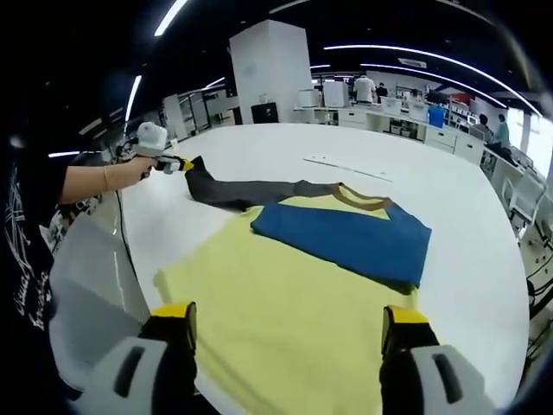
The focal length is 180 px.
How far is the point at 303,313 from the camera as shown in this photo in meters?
0.201

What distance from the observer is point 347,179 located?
17.15 inches

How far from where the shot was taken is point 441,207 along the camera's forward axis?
302mm

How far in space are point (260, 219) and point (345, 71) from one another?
5992 mm

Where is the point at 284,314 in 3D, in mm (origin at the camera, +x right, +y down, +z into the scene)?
(0, 115, 204)

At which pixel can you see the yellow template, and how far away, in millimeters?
(285, 321), 196 millimeters

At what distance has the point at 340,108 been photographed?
2001 mm

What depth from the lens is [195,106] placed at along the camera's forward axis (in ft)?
14.546

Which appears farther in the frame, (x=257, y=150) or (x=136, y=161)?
(x=257, y=150)

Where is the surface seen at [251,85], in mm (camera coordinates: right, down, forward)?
(-591, -2416, 2536)

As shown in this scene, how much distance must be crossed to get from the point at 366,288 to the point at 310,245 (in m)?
0.109

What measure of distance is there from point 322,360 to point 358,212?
0.261m

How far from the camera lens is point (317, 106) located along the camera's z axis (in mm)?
2286

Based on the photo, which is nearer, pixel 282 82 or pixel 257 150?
pixel 257 150

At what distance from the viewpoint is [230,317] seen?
0.204m

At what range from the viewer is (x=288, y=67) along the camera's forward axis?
229.6 cm

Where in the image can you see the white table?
[467, 199]

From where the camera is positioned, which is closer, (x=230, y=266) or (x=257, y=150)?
(x=230, y=266)

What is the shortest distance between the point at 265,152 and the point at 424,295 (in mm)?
672

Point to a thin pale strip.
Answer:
[349,169]
